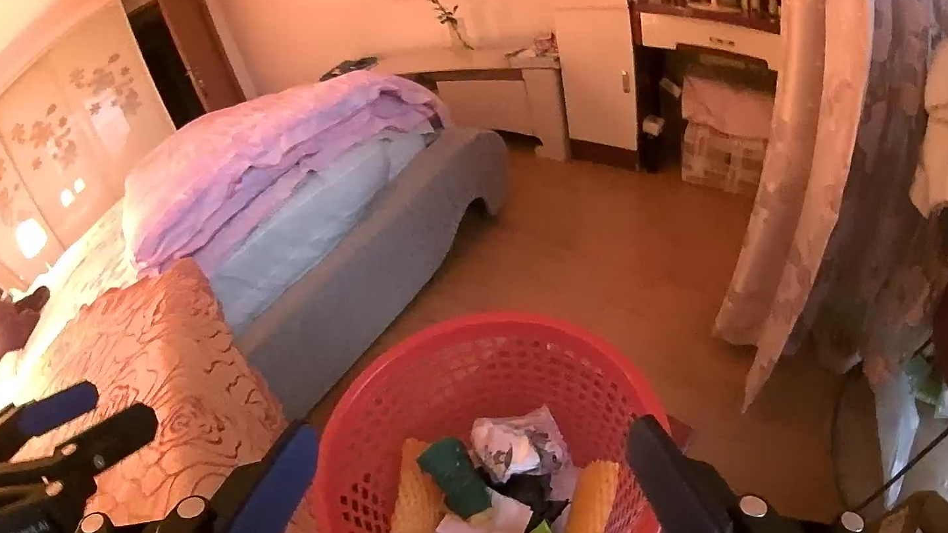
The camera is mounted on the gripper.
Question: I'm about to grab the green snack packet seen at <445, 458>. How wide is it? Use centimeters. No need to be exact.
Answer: Somewhere near 3 centimeters.

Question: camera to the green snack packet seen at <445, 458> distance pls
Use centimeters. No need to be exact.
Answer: 25 centimeters.

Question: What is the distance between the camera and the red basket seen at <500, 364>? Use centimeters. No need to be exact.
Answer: Somewhere near 29 centimeters.

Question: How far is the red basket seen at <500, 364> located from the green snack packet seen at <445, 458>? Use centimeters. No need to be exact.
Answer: roughly 8 centimeters

